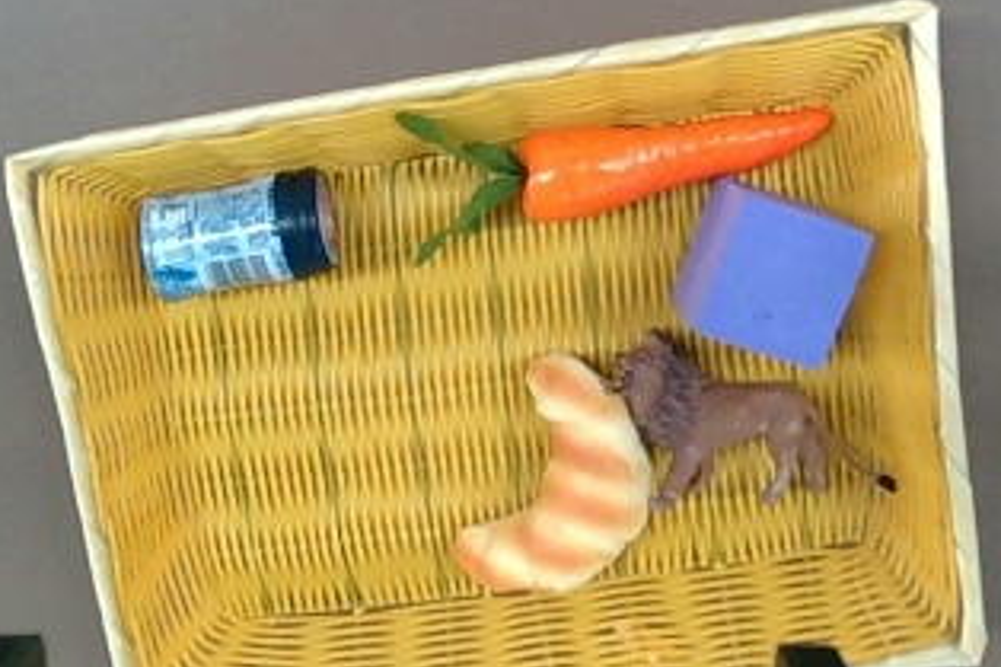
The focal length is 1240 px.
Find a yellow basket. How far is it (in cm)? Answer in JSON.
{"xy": [282, 448], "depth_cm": 59.6}
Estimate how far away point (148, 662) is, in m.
0.567
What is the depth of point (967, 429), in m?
0.584
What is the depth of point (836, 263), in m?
0.512
